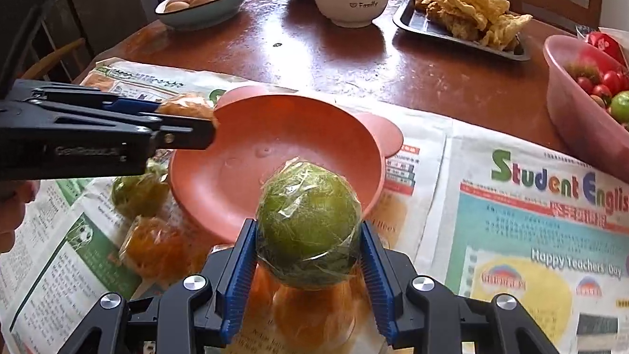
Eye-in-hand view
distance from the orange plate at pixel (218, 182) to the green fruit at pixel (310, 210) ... 5.2 inches
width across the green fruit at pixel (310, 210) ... 1.5 inches
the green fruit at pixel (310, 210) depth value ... 4.1 inches
